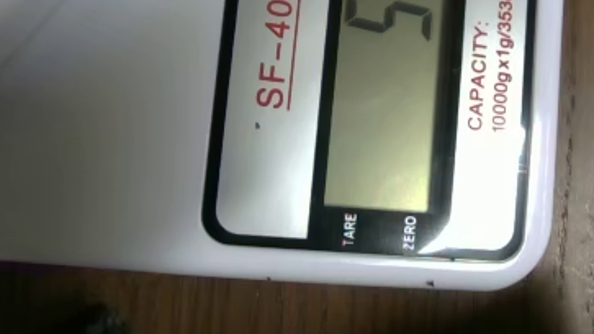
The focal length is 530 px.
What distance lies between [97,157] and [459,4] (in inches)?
2.68

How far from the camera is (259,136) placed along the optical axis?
9.2 cm

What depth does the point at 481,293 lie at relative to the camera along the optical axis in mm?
107

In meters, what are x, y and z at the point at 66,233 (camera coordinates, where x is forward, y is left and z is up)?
(0.091, 0.036, -0.010)

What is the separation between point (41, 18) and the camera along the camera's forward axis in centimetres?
9.1

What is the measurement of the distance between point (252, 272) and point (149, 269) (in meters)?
0.016

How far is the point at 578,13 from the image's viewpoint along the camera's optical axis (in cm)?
10.9

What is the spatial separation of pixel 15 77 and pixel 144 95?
0.78 inches

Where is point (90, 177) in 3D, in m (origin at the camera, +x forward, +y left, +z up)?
(0.092, 0.032, -0.002)

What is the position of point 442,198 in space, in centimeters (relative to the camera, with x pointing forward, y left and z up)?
(9.2, -2.6, -0.6)

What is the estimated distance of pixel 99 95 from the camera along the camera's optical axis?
92 millimetres

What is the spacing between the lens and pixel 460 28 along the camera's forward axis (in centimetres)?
9.5

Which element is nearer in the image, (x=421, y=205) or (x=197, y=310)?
(x=421, y=205)

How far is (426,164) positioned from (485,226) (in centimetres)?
1.6

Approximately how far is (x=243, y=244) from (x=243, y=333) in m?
0.029

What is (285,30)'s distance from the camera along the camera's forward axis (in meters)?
0.094

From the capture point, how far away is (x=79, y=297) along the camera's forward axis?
0.115 m

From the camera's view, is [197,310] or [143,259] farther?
[197,310]

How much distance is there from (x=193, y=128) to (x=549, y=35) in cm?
6.7

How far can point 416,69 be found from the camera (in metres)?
0.094
